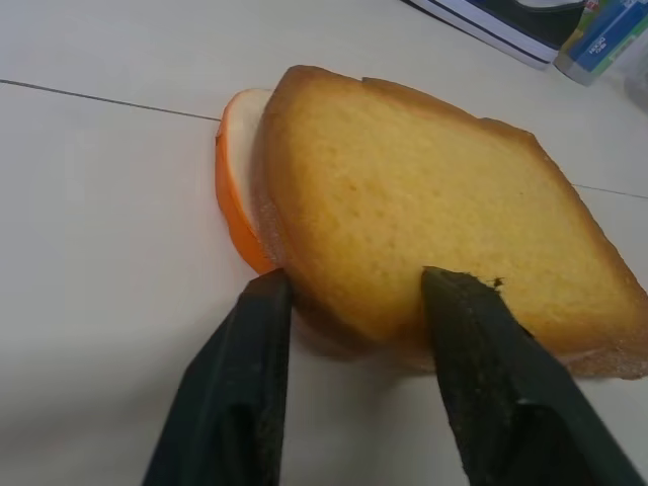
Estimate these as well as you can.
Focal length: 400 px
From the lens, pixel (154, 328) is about 0.10 m away.
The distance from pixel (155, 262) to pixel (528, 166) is 0.15 m.
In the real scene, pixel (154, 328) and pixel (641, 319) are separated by 0.16 m, point to point.
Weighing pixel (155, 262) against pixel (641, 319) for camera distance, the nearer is pixel (155, 262).
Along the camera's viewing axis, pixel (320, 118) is 0.12 m out.
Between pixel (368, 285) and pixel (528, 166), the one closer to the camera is pixel (368, 285).
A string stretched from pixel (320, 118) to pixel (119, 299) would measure 0.07 m.
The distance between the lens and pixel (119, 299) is 0.10 m.
